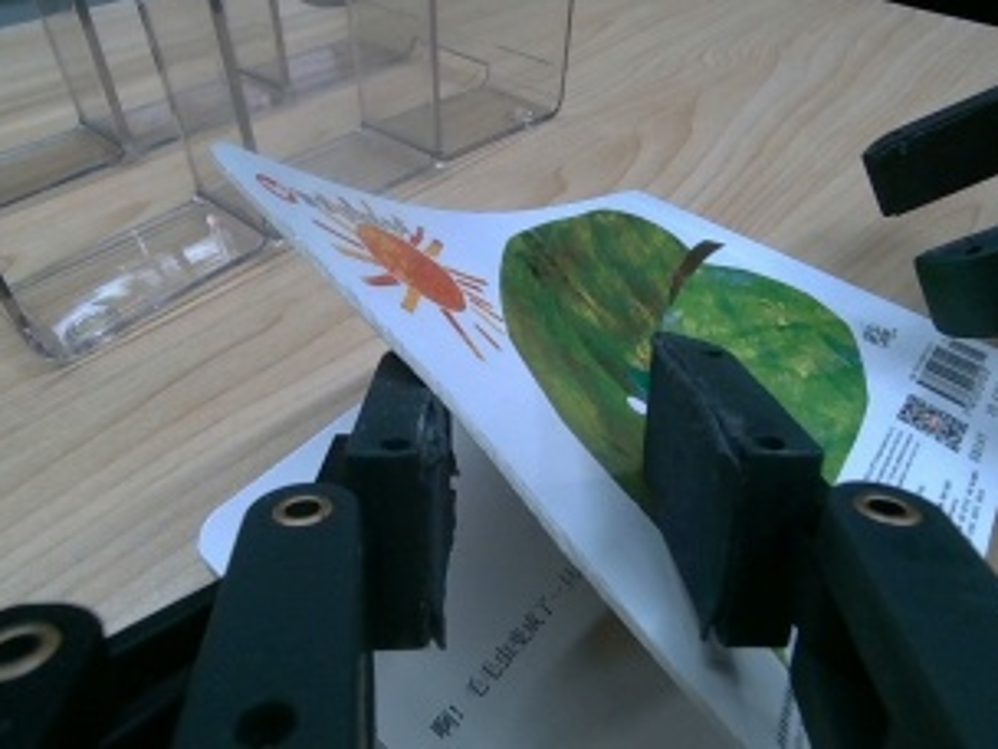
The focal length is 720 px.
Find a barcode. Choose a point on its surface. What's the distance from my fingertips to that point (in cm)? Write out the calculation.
Where the fingertips would meet: at (540, 402), depth ~ 11.4 cm
Barcode: at (956, 372), depth ~ 19.4 cm
Ahead = object depth - fingertip depth = 19.4 - 11.4 = 8.0 cm
Right of the fingertips ~ 12.1 cm
Down from the fingertips ~ -0.3 cm
Straight-line distance = sqrt(ahead**2 + right**2 + down**2) = sqrt(8.0**2 + 12.1**2 + (-0.3)**2) = 14.5 cm
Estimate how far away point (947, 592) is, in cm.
5.7
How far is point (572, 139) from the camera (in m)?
0.316
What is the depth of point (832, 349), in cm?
18.7
